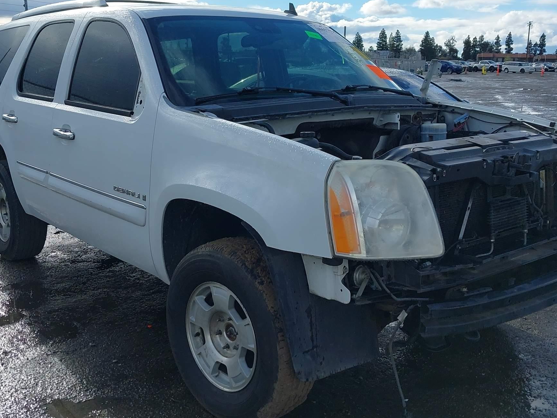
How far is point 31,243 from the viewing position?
5.40 meters

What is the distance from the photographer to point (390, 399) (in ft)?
11.2

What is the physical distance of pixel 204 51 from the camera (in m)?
3.78

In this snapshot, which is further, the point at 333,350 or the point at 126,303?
the point at 126,303

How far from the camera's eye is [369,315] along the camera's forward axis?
9.75 ft

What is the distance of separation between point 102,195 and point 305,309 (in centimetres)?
168

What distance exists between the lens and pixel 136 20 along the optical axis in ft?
12.4

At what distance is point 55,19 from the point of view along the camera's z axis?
4.62 meters

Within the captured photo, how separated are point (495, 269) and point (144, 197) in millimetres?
1821

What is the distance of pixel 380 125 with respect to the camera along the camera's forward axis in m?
4.04

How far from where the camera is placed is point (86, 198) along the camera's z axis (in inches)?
157

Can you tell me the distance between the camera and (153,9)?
3.92m

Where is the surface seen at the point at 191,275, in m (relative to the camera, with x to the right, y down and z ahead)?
(-0.43, 0.33, 3.15)

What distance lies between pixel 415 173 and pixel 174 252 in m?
1.44

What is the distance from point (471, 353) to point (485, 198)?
1.28 m

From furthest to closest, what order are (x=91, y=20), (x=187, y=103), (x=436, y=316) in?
(x=91, y=20), (x=187, y=103), (x=436, y=316)

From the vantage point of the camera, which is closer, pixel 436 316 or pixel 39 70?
pixel 436 316

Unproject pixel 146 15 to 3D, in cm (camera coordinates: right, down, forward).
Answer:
(-80, -116, 381)

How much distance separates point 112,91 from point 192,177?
41.3 inches

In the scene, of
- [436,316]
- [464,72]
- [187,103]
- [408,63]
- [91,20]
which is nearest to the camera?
[436,316]

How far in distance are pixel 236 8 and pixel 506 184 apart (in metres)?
2.31

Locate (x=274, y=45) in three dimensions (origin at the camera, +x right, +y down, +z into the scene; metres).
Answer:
(-0.03, -1.06, 4.16)

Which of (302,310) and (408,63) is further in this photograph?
(408,63)
